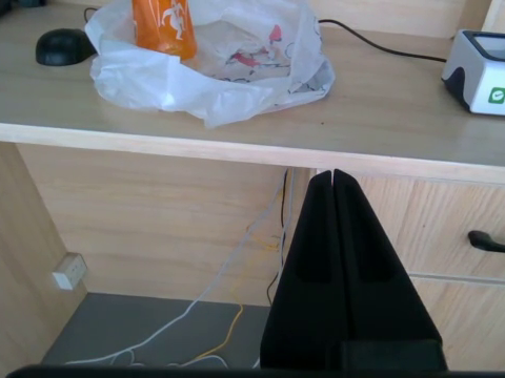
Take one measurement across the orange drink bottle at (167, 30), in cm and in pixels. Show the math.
Real size ≈ 6.5 cm
Opposite edges: (135, 30), (194, 30)
Size in pixels = 194 − 135 = 59 px
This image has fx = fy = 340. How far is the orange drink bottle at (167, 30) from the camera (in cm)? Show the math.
Distance = focal length × real size ÷ size in pixels = 340 × 6.5 ÷ 59 = 37.5 cm
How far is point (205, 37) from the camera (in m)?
0.483
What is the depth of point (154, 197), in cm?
89.8
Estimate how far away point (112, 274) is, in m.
1.110
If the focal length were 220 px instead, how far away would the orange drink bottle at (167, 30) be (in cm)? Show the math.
Distance = focal length × real size ÷ size in pixels = 220 × 6.5 ÷ 59 = 24.2 cm
